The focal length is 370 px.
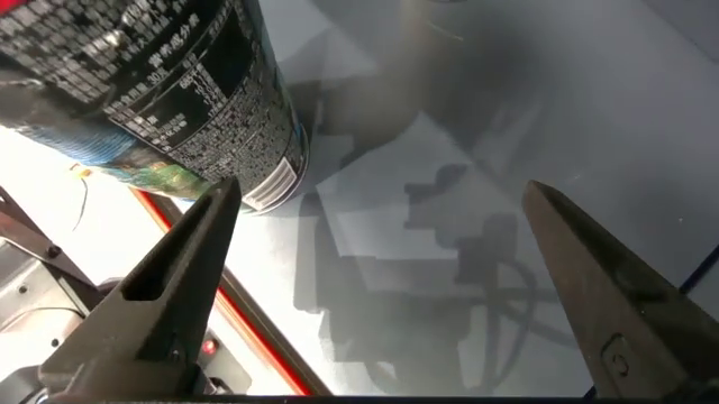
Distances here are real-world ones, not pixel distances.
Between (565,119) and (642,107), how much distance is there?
47 millimetres

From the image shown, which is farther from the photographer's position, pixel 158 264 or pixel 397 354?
pixel 397 354

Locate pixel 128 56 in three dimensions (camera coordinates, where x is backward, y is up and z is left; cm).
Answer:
(-7.0, 2.8, 4.4)

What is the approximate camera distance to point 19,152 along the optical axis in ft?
1.115

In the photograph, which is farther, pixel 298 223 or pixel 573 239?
pixel 298 223

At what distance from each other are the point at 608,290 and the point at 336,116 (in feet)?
0.521

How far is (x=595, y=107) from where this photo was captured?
216 mm

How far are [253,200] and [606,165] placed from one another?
194 mm

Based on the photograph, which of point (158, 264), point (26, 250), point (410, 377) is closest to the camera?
point (158, 264)

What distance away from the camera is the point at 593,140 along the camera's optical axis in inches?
8.32

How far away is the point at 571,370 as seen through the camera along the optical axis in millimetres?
183

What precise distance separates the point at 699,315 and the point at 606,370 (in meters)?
0.021

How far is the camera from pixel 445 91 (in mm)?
213

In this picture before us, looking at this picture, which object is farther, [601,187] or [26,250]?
[26,250]

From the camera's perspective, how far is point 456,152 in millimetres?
206

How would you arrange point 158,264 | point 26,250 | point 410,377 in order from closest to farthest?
1. point 158,264
2. point 410,377
3. point 26,250

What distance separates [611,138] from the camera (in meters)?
0.212

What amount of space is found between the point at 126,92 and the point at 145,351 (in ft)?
0.169

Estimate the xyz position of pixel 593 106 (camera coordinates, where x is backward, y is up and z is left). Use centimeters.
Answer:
(-21.6, 5.6, -13.9)

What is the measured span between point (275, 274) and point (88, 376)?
13.2 centimetres

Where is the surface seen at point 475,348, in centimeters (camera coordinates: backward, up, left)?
(-18.4, -7.4, -5.9)

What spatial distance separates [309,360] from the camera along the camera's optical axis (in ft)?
0.598

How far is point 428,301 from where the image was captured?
0.616ft
